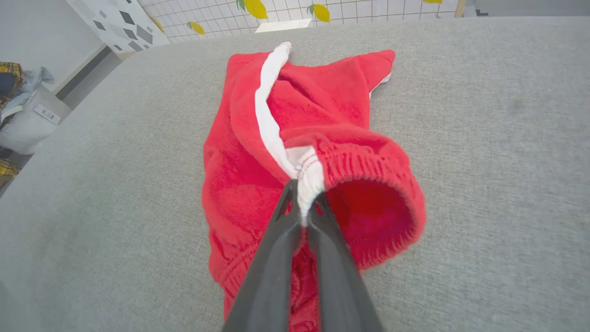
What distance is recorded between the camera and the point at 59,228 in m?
0.263

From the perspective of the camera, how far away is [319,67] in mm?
253

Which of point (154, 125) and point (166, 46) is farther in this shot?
point (166, 46)

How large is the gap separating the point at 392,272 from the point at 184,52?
1.589 feet

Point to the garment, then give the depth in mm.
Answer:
(258, 139), 168 mm

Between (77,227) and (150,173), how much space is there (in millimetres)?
107

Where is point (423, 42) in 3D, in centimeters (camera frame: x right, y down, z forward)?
(14.8, -14.2, 26.0)

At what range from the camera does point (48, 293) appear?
22.4 centimetres

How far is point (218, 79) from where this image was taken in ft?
1.061

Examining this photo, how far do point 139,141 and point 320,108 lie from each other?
0.246 m

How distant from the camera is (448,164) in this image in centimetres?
17.1

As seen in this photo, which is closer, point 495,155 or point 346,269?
point 346,269

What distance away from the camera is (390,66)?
22.1cm

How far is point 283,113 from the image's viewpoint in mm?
205

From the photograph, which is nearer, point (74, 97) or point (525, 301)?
point (525, 301)

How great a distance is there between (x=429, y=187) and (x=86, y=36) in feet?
7.525

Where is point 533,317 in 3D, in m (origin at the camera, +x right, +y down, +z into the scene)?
(0.131, 0.084, 0.117)

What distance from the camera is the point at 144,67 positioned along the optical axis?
44.1 centimetres
